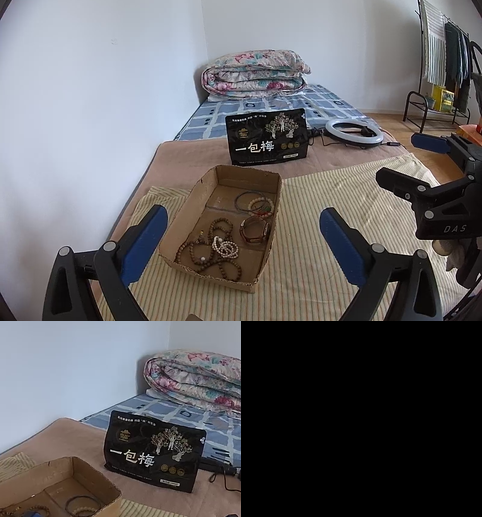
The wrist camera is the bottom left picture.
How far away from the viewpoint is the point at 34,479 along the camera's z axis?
0.414 meters

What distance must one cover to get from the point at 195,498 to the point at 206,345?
1.355 metres

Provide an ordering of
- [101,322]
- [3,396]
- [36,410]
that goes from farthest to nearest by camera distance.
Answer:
[101,322] → [36,410] → [3,396]

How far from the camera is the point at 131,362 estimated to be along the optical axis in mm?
1185

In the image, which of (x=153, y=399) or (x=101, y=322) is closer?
(x=101, y=322)

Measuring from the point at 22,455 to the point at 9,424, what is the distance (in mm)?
117

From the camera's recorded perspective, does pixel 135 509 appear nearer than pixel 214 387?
Yes

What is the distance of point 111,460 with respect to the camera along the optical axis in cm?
53.3

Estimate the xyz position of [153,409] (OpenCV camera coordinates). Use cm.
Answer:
(16.4, -5.1, 107.6)

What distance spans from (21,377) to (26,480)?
0.338m

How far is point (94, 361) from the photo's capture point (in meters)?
0.898

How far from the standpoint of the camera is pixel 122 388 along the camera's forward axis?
1171 millimetres

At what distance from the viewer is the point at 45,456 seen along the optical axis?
0.572 m

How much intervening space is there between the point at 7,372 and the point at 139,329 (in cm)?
83.8

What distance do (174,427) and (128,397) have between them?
798 mm

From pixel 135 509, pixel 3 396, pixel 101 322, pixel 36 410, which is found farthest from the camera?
pixel 101 322

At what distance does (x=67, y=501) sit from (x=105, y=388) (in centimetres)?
69.2

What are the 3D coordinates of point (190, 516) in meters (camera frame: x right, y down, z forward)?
(0.146, 0.200, 0.395)

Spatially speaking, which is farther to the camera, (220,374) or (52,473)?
(220,374)

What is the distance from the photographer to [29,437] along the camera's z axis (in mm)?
676

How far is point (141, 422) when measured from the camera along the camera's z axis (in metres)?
0.504

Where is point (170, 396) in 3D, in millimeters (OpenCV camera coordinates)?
(291, -134, 1223)

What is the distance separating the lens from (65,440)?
2.197 ft
